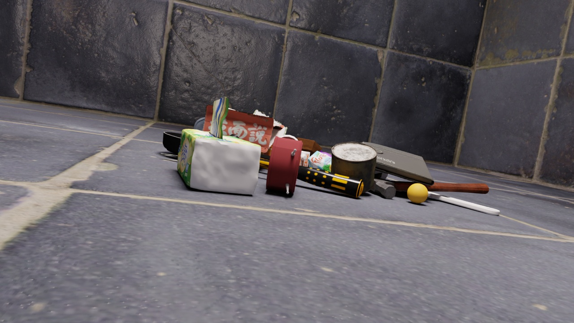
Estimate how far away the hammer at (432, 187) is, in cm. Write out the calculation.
Opposite edges: (386, 184), (488, 187)
True size parallel to the image plane ≈ 22.9 cm
Size in pixels = √((488 - 386)² + (187 - 184)²) = 102 px
Focal length ≈ 410 px
Distance from the camera = focal length · true size / size in pixels = 410 · 22.9 / 102 = 92.0 cm
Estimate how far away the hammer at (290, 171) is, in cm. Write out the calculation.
Opposite edges: (266, 174), (363, 182)
True size parallel to the image plane ≈ 19.2 cm
Size in pixels = √((363 - 266)² + (182 - 174)²) = 97 px
Distance from the camera = focal length · true size / size in pixels = 410 · 19.2 / 97 = 81.2 cm
